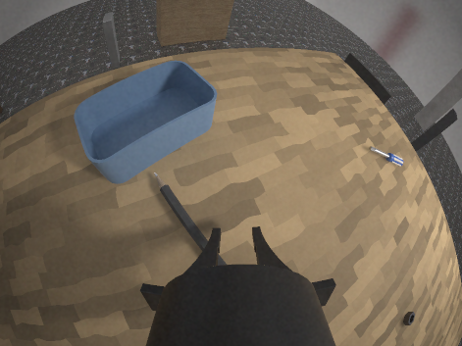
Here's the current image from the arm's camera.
**Is the closest approach of the TCP's axis to the pencil within 3 centimeters?**
no

**Which direction and how far sideways to align the fingertips with pixel column 114, row 147? (Unit: cm) Just the number. Use signs: + is left.**
+12.3

**how far ahead of the gripper tips is the pencil along its axis
(Unit: cm) Just the number.**
0.8

**How far does the TCP still need to travel forward to reach the level of pixel column 245, row 193? (Unit: cm) Just the number.**
4.0

**Please report the left/right offset of the tray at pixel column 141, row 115 from the gripper. (Unit: cm) Just the number. Count left as positive.**
+10.4

**How would you describe where the screwdriver is, relative to the fingers, on all three gripper axes? (Unit: cm) Just the number. Count left and down and forward as positive.**
[-25.2, -2.9, +11.2]

**vertical offset of the tray from the tool axis in the gripper frame? (Unit: cm) Just the number. Positive means down.**
-8.7

**how far to strafe and how far to raise or lower to aim at pixel column 169, row 90
(Unit: cm) Just the number. Positive means left and down.**
[+8.1, -11.5]

